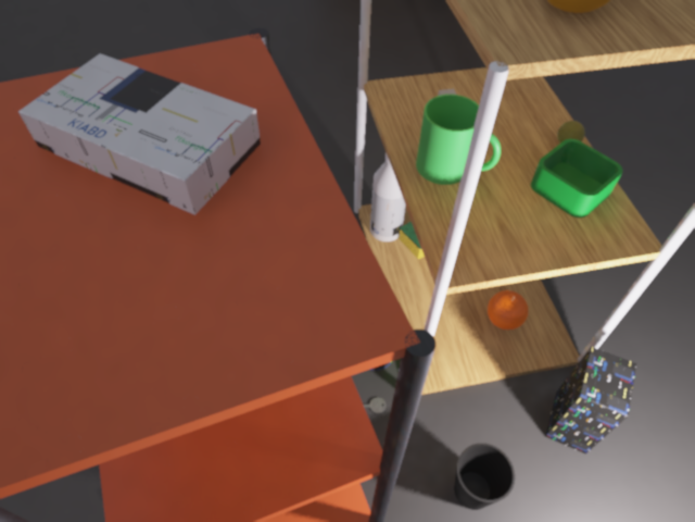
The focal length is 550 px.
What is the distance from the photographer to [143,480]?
58.3 centimetres

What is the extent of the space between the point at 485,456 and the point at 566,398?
161mm

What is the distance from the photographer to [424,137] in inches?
30.11

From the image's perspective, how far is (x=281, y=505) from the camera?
0.57 meters

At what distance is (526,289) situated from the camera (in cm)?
107.7

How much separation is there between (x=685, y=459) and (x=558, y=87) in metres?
1.00

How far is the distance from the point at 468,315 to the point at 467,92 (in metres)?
0.40

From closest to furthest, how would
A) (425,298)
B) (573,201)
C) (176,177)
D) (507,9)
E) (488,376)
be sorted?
(176,177) → (507,9) → (573,201) → (488,376) → (425,298)

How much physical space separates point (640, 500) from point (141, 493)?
2.426 feet

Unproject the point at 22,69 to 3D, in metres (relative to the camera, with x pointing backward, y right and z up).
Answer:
(-1.513, -0.896, 0.528)

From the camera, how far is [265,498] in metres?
0.57

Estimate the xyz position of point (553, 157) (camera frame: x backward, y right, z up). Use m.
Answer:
(-0.792, 0.297, 0.150)

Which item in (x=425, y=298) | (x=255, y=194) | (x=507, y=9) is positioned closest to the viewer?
(x=255, y=194)

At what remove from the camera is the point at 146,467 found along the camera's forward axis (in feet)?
1.94

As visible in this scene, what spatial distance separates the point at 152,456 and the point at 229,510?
0.349 ft

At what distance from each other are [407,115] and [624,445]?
2.133ft

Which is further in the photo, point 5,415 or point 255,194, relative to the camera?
point 255,194

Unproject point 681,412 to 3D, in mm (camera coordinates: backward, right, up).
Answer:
(-943, 574, -260)

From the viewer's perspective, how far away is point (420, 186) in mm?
800

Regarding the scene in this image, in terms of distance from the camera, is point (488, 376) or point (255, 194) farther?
point (488, 376)

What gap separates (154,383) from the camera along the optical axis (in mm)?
352

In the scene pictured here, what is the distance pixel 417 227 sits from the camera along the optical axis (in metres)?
0.75

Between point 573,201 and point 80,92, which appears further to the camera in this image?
point 573,201
